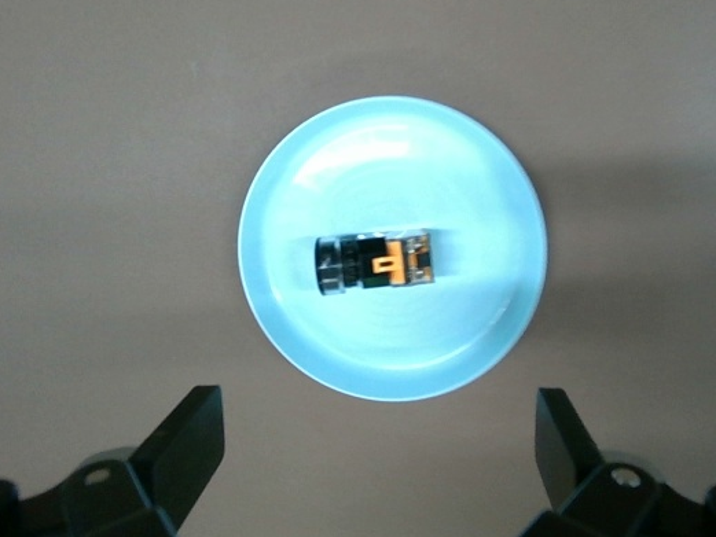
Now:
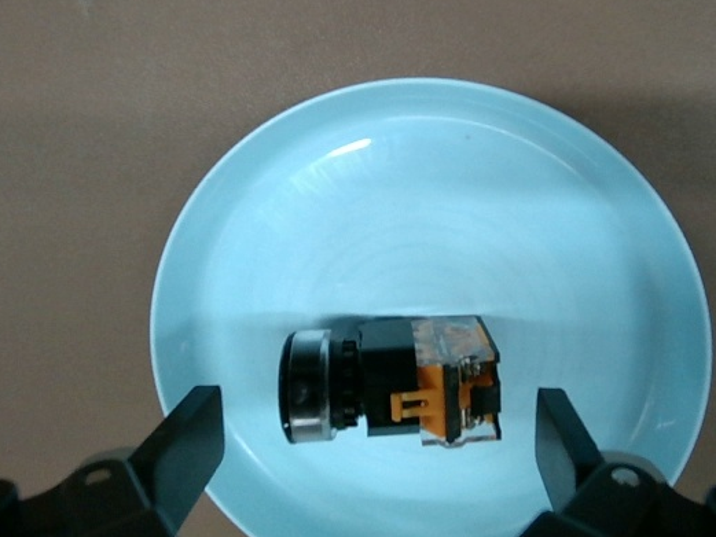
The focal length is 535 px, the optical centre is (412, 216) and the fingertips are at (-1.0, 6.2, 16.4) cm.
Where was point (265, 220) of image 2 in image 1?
[300, 181]
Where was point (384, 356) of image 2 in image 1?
[369, 241]
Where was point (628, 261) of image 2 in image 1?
[499, 188]
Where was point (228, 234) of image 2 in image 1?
[279, 190]
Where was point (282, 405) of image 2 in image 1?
[317, 271]
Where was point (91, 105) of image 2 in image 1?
[197, 124]
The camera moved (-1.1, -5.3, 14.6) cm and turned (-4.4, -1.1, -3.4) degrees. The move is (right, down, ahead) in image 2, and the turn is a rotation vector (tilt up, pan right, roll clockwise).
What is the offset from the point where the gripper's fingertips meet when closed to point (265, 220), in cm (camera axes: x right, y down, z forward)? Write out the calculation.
Same point in image 1: (300, 181)
Lens distortion: small
With the camera's turn undone = (300, 181) rotated by (4.4, 1.1, 3.4) degrees = (313, 133)
Shift in y = 133 - 220 = -87 px
Pixels from centre = 133 - 216 = -83 px
Depth = (focal length * move down - pixels from centre * move ahead) / shift = (535 * (-5.3) - (-83) * 14.6) / (-87) = (-2835.5 - (-1211.8)) / (-87) = -1623.7 / (-87) = 18.7 cm
Right of the camera = (x - centre x) * depth / focal length = (265 - 412) * 18.7 / 535 = -5.1 cm
Down from the camera = (y - centre y) * depth / focal length = (220 - 216) * 18.7 / 535 = 0.1 cm
Offset = (right, down, depth) - fingertips = (-5.1, 0.1, 18.7) - (-1.0, 6.2, 16.4) = (-4.1, -6.1, 2.3) cm
Between the fingers? no
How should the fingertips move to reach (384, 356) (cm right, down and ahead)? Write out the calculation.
Same point in image 1: (369, 241)
Lens distortion: small
With the camera's turn undone = (369, 241) rotated by (4.4, 1.1, 3.4) degrees = (379, 198)
Shift in y = 198 - 356 = -158 px
Pixels from centre = 198 - 216 = -18 px
Depth = (focal length * move down - pixels from centre * move ahead) / shift = (535 * (-5.3) - (-18) * 14.6) / (-158) = (-2835.5 - (-262.8)) / (-158) = -2572.7 / (-158) = 16.3 cm
Right of the camera = (x - centre x) * depth / focal length = (384 - 412) * 16.3 / 535 = -0.9 cm
Down from the camera = (y - centre y) * depth / focal length = (356 - 216) * 16.3 / 535 = 4.3 cm
Offset = (right, down, depth) - fingertips = (-0.9, 4.3, 16.3) - (-1.0, 6.2, 16.4) = (0.1, -1.9, -0.1) cm
Between the fingers? no
